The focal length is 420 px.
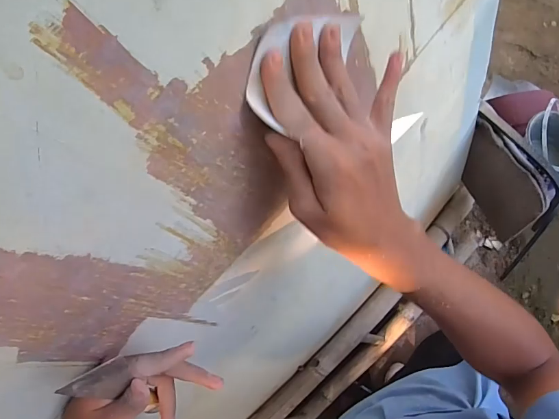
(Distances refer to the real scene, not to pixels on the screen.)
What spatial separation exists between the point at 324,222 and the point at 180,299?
0.16 meters

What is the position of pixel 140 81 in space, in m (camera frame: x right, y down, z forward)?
(-0.068, -0.063, 0.192)

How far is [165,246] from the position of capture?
299mm

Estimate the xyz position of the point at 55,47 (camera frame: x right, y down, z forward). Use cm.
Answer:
(-9.1, -6.6, 14.6)

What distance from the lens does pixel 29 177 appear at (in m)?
0.17

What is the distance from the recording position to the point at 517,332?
1.073 feet

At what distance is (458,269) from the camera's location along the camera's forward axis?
1.100 feet

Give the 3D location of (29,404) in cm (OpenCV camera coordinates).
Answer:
(-21.0, 16.7, 28.5)

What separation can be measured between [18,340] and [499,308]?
385 millimetres

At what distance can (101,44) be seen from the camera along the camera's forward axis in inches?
6.38

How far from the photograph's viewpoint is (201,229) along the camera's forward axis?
0.32m

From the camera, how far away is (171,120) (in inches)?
8.87

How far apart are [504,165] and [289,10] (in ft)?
2.58

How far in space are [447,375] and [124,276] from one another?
517 millimetres

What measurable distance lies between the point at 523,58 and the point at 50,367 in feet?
7.42

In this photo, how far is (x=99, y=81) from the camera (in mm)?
174

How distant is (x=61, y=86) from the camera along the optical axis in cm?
15.9
